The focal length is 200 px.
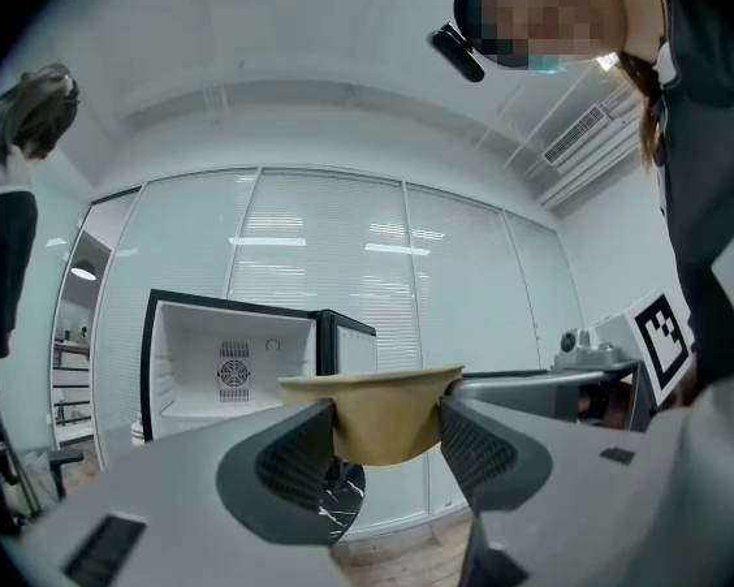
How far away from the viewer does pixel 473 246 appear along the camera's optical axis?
1.381 meters

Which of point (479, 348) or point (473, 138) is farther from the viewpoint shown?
point (473, 138)

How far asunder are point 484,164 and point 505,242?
1.080 meters

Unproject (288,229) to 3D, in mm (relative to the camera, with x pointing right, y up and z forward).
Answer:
(-484, 393, 1154)

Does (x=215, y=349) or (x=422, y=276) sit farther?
(x=422, y=276)

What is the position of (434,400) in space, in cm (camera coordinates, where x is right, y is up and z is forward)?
(3.3, -5.3, 8.6)

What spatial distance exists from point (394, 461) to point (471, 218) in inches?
70.98

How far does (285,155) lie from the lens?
1310mm

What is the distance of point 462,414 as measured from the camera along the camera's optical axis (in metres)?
0.066

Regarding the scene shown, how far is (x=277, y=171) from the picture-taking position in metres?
1.279

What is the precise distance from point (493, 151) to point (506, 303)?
80.04 inches

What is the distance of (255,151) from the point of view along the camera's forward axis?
4.195 feet

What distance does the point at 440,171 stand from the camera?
5.135 ft

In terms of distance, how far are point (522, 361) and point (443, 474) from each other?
3.217 ft

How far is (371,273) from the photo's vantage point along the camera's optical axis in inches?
45.31

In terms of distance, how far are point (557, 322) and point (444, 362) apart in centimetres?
139.8

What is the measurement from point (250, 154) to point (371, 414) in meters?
1.883

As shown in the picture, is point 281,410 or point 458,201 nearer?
point 281,410

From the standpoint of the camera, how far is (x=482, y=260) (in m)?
1.358

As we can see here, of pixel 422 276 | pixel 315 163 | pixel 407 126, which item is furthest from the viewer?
pixel 407 126

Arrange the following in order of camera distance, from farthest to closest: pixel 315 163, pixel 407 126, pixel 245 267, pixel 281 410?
pixel 407 126, pixel 315 163, pixel 245 267, pixel 281 410

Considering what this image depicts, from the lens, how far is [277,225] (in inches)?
45.31

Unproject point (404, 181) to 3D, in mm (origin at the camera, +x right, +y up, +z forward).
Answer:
(278, 885, 1423)
